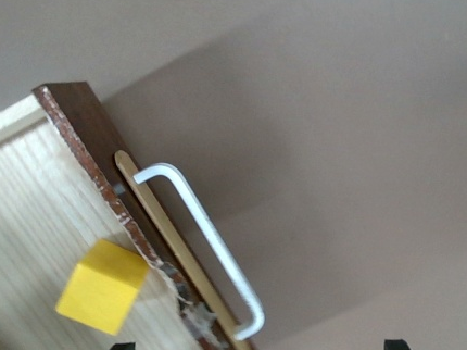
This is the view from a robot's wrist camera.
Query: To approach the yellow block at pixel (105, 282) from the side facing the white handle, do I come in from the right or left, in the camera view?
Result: right
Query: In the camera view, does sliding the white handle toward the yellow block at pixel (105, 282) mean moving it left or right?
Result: left
